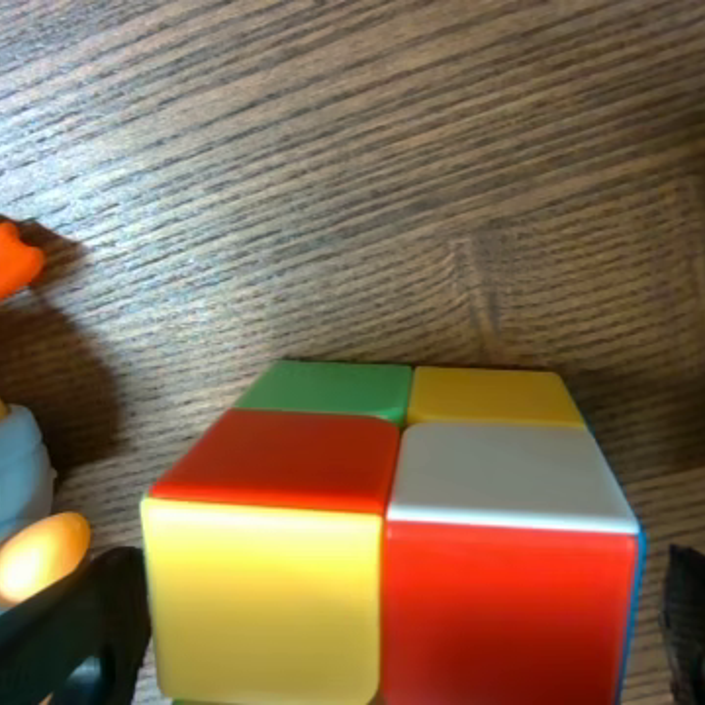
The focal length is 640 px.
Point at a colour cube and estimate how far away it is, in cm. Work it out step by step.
Pixel: (392, 531)
Opposite edges: (143, 532), (639, 532)
Apparent size = 639 - 143 = 496 px
Actual size ≈ 4.9 cm
Depth = focal length * actual size / apparent size = 640 * 4.9 / 496 = 6.3 cm
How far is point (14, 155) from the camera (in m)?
0.103
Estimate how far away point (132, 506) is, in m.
0.120
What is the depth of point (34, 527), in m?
0.092
